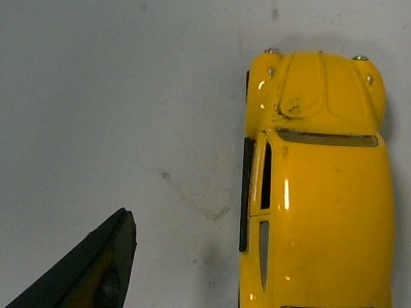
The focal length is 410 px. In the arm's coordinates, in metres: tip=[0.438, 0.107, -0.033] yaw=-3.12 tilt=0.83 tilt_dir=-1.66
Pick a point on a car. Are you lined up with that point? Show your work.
Car: at (316, 209)
Going straight down, the gripper lands at: (277, 213)
Gap right in the picture ≈ 0.010 m
Gap up in the picture ≈ 0.001 m
Picture right, in the arm's axes = (cos(yaw), sin(yaw)) = (cos(-3.12), sin(-3.12)) = (-1.000, -0.022)
Picture up, in the arm's axes = (-sin(yaw), cos(yaw)) = (0.022, -1.000)
Move = gap right · picture right + gap up · picture up = 0.010 · (-1.000, -0.022) + 0.001 · (0.022, -1.000) = (-0.010, -0.001) m
Goal = tip + move = (0.438, 0.107) + (-0.010, -0.001) = (0.428, 0.106) m
Distance to move = √((-0.010)² + (-0.001)²) = 0.010 m
Lined up (within 0.02 m)? 0.010 < 0.02, so yes
